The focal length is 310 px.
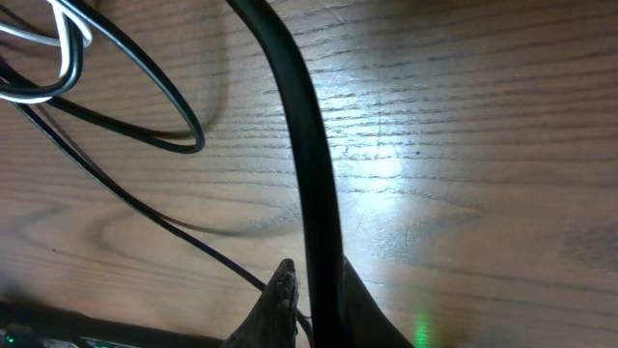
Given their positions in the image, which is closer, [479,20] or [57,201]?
[479,20]

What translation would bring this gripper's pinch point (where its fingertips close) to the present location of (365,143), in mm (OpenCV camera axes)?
(26, -48, 44)

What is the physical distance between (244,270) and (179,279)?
74 millimetres

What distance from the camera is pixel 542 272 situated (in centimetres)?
16.1

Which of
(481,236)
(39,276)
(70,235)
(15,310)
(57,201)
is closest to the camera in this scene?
(481,236)

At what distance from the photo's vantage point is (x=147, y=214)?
0.213m

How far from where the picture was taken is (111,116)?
0.164 m

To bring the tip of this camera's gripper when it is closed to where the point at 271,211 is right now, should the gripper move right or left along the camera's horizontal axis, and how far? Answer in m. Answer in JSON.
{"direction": "left", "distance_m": 0.020}

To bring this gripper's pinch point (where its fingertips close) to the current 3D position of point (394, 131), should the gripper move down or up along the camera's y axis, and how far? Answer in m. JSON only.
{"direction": "up", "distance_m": 0.052}

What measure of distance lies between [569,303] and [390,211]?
115 mm

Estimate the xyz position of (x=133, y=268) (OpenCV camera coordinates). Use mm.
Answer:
(-150, 83, 270)

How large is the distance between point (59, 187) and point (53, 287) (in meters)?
0.209

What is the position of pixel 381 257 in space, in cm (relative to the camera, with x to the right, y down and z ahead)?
(4.4, 5.0, 18.4)

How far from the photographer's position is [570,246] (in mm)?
147

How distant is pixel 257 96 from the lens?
13.6 centimetres

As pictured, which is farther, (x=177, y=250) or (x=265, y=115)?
(x=177, y=250)

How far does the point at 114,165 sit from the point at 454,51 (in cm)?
19.0

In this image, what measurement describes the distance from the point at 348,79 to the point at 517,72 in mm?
58

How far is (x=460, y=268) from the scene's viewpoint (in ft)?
0.570

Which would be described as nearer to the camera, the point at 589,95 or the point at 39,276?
the point at 589,95

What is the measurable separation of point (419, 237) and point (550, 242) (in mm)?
59

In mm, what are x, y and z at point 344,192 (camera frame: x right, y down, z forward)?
(19, 10, 159)

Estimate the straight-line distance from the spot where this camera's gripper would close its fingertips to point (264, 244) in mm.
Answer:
112

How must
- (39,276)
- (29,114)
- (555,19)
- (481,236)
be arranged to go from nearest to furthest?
(555,19), (481,236), (29,114), (39,276)

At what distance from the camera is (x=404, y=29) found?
0.350 feet

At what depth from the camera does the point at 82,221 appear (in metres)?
0.242

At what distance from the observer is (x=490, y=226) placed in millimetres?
151
